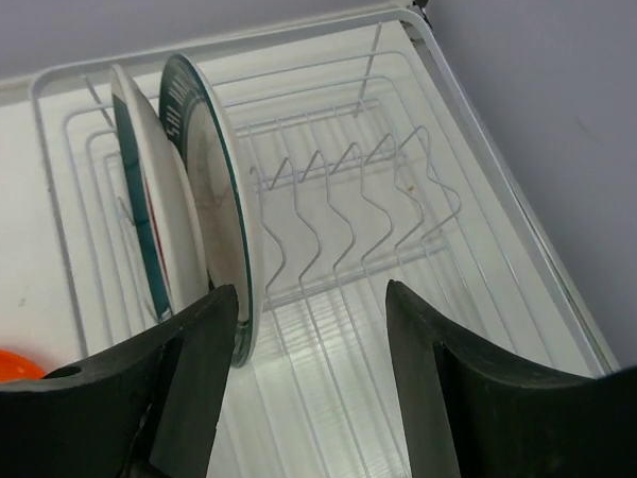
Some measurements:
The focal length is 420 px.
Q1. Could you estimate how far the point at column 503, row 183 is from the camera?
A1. 0.442 m

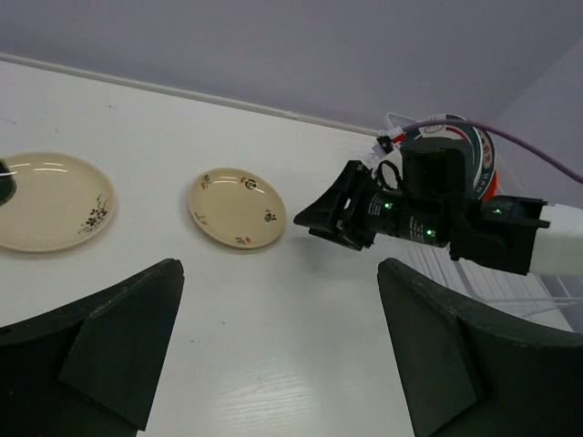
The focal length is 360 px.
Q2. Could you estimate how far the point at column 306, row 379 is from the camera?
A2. 0.435 m

